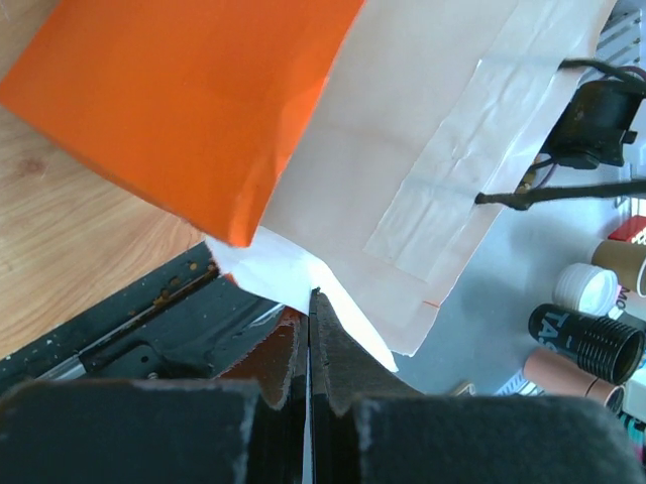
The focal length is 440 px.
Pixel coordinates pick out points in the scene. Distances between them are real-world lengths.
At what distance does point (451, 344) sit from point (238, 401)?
0.639 meters

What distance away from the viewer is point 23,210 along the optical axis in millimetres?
307

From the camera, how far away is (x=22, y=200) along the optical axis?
0.305 m

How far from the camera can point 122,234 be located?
0.349 meters

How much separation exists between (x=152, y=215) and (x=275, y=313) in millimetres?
154

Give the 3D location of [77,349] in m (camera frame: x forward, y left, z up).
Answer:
(0.370, 0.213, -0.093)

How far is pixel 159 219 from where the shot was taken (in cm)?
36.2

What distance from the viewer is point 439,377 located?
634 mm

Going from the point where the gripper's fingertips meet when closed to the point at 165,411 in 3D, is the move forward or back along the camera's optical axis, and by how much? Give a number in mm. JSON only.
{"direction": "back", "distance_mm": 118}

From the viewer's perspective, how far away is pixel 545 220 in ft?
2.222

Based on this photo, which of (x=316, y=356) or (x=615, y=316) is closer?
(x=316, y=356)

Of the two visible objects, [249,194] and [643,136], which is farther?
[643,136]

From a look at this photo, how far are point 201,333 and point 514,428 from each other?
403 mm

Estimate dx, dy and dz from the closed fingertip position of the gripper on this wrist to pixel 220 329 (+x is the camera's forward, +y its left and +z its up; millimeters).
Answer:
(267, 94, -65)

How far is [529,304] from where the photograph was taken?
71.3 centimetres

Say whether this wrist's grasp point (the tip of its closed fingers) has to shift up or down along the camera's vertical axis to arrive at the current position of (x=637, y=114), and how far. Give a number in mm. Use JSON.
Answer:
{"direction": "up", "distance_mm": 149}

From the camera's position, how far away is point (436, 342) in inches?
23.99

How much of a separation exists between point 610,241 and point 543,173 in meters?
0.269

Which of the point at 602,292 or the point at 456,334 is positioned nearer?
the point at 456,334

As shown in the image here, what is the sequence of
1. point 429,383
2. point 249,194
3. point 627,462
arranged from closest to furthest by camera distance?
point 627,462 → point 249,194 → point 429,383

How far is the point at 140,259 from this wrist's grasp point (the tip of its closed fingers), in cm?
25.9

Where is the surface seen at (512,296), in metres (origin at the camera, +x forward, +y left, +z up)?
(0.681, -0.294, -0.086)

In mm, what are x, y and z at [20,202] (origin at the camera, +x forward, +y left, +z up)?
(305, 216, 29)

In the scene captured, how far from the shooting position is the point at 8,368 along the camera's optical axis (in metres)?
0.344

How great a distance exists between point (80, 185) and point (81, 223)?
0.030 m

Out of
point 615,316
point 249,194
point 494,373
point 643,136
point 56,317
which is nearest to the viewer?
point 249,194

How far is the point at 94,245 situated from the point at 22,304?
6.7 centimetres
